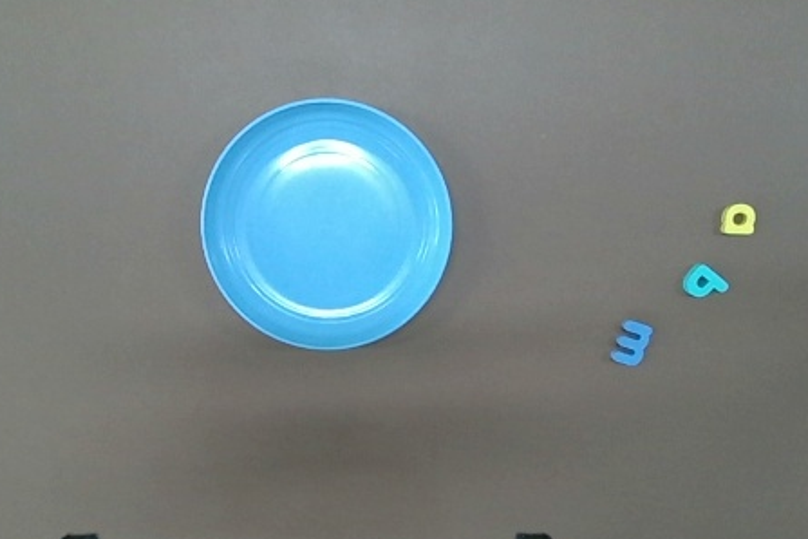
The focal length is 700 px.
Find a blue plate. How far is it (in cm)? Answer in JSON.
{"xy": [328, 223], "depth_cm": 56.8}
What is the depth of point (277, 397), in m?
0.597
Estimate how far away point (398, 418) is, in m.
0.599
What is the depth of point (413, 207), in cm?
56.2
